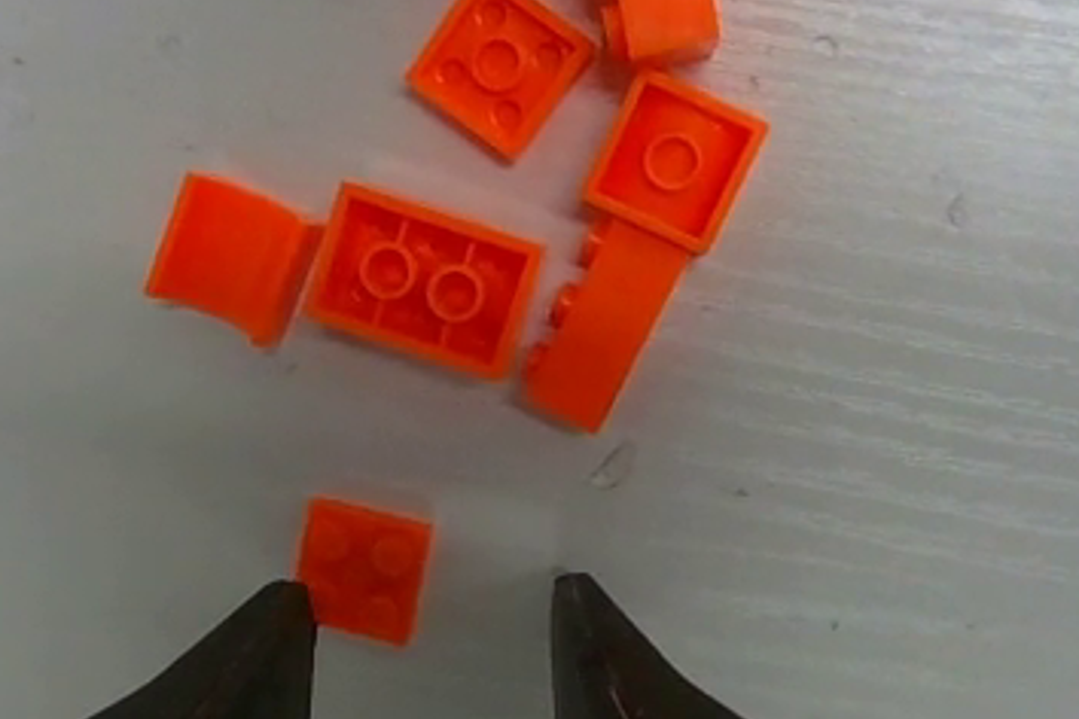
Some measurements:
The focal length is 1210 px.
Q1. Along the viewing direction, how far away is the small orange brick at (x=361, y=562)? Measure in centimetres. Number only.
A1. 15.5

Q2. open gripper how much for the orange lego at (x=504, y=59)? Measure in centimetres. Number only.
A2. 1.6

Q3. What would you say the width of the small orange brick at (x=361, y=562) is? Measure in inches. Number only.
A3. 0.6

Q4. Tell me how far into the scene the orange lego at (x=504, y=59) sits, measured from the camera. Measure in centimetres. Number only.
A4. 13.9

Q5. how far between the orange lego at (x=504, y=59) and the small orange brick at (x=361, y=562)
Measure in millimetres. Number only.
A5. 64

